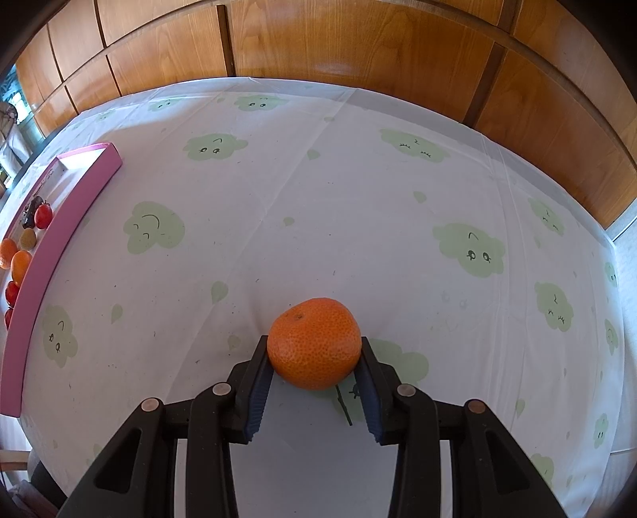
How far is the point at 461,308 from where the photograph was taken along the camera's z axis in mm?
134

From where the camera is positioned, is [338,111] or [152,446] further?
[338,111]

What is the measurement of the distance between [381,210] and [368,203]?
10 mm

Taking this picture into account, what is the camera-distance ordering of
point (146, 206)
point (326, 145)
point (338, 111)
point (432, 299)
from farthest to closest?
point (338, 111)
point (326, 145)
point (146, 206)
point (432, 299)

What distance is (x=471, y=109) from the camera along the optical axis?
22.6cm

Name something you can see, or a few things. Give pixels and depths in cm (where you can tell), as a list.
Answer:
- tray [60, 235]
- tangerine [315, 343]: 9.2 cm

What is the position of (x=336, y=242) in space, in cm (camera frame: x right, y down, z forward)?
(1.4, -2.2, 15.0)

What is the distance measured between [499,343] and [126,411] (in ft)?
0.785

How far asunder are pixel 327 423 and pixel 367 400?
1.42 inches

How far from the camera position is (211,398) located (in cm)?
7.0

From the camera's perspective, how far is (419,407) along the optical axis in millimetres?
67

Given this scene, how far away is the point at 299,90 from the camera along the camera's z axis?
0.802 ft

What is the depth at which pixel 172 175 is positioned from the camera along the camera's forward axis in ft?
0.577

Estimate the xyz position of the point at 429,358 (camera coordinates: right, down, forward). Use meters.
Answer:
(0.065, 0.045, 0.121)

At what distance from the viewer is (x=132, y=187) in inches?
6.76

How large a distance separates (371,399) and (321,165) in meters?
0.168

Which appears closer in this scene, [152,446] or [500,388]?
[152,446]

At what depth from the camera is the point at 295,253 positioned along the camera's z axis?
146 mm
